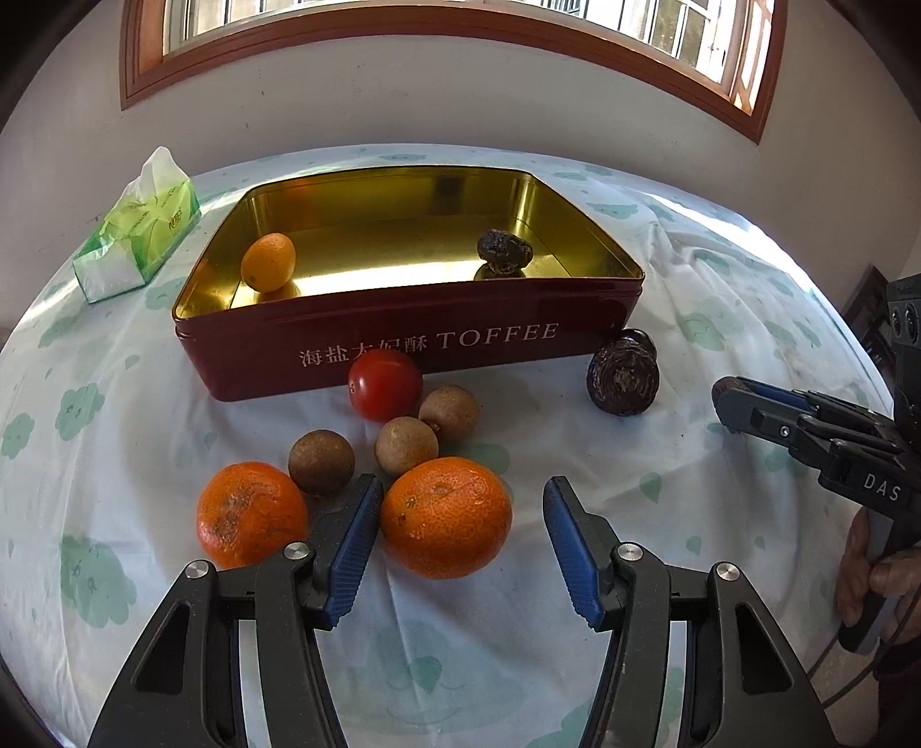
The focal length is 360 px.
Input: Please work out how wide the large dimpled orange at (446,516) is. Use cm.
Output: My estimate is 3.9 cm.
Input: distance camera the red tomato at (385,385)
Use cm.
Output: About 13.6 cm.
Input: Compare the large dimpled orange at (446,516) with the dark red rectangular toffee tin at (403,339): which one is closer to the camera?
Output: The large dimpled orange, by the look of it.
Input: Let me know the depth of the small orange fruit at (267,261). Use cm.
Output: Maybe 18.0 cm.
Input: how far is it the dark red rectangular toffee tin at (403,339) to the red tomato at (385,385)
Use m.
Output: About 0.025 m.
